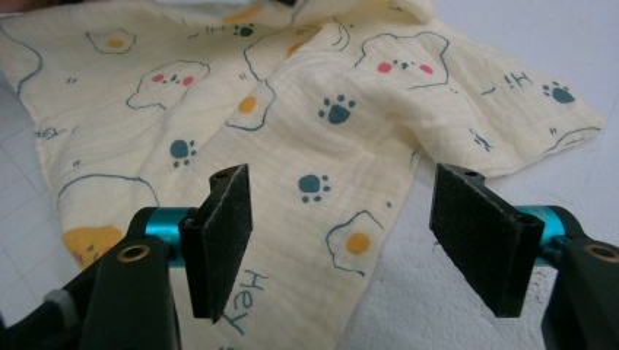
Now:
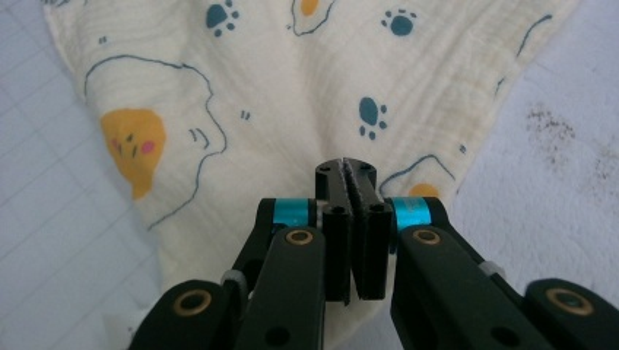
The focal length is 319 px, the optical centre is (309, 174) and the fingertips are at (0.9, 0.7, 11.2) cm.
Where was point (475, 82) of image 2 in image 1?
[395, 155]
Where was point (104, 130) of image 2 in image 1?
[66, 245]
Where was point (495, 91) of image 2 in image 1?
[410, 163]
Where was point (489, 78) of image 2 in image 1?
[406, 151]
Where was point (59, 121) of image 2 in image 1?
[27, 240]
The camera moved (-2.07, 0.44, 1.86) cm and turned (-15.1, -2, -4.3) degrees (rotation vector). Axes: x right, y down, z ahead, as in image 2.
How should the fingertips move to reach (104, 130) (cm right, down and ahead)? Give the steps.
In image 1: (66, 245)
Lens distortion: small
Without the rotation = (66, 245) rotated by (15.1, 2, 4.3) degrees = (85, 142)
Disparity in x = 85 - 104 = -19 px
Pixels from centre = 85 - 309 = -224 px
Depth = (focal length · move right - pixels from centre · move ahead) / disparity = (319 · (-2.07) - (-224) · 1.86) / (-19) = (-660.33 - (-416.64)) / (-19) = -243.69 / (-19) = 12.8 cm
Right of the camera = (x - centre x) · depth / focal length = (104 - 309) · 12.8 / 319 = -8.2 cm
Down from the camera = (y - centre y) · depth / focal length = (130 - 174) · 12.8 / 319 = -1.8 cm
From the fingertips = (right, down, depth) - fingertips = (-8.2, -1.8, 12.8) - (0.9, 0.7, 11.2) = (-9.1, -2.5, 1.6) cm
If I closed now, would that point be between the fingertips? no
